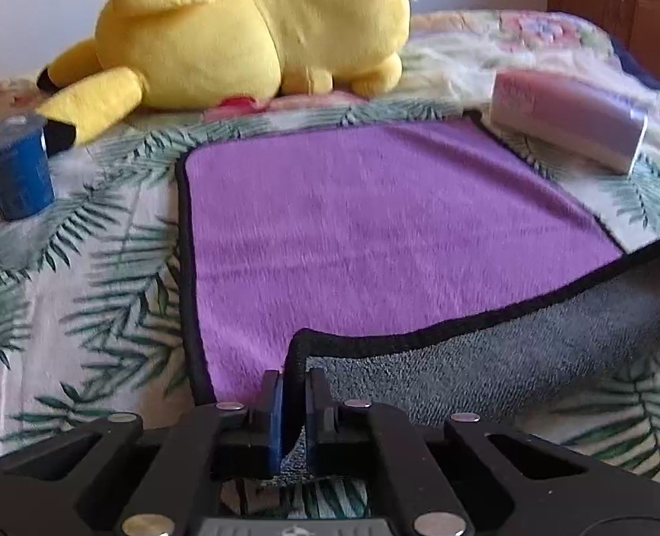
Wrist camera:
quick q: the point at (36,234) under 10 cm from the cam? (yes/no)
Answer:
No.
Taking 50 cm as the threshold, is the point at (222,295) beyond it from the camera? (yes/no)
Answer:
No.
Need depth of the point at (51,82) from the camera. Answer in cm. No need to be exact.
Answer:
56
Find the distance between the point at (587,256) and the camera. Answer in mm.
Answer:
274
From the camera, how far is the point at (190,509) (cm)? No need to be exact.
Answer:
6
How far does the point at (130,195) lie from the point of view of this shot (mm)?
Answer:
325
